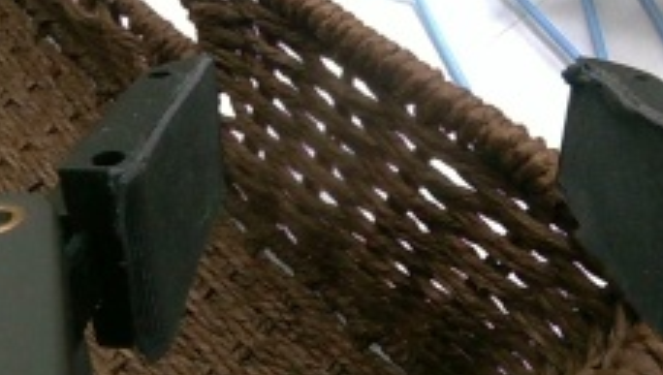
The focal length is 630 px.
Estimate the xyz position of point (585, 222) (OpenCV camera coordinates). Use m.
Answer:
(0.042, 0.006, 0.104)

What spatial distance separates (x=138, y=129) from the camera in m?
0.086

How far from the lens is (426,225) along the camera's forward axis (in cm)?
16.1

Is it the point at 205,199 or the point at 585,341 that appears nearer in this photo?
the point at 205,199

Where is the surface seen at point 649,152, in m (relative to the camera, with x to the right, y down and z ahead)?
(0.044, -0.005, 0.086)

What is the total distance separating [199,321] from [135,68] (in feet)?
0.314

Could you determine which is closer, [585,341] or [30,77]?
[585,341]

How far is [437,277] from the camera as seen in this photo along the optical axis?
167mm

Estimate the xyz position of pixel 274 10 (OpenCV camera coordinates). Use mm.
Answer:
(-15, -46, 162)

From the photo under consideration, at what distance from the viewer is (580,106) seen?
10.4 cm

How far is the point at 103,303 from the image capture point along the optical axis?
0.083 m

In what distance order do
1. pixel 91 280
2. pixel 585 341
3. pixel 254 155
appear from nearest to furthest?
1. pixel 91 280
2. pixel 585 341
3. pixel 254 155

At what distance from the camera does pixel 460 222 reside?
15.0cm

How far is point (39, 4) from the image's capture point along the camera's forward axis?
29.2cm

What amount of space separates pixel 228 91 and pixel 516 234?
0.103 metres

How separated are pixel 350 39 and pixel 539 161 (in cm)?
5.3

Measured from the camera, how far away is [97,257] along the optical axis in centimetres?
8.1

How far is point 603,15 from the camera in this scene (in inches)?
13.20

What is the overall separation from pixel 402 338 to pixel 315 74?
96mm

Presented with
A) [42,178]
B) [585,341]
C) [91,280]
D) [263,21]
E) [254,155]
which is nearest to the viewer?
[91,280]

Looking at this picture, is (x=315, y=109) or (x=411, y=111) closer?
(x=411, y=111)

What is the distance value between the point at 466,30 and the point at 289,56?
0.176m

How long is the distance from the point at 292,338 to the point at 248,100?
84 mm
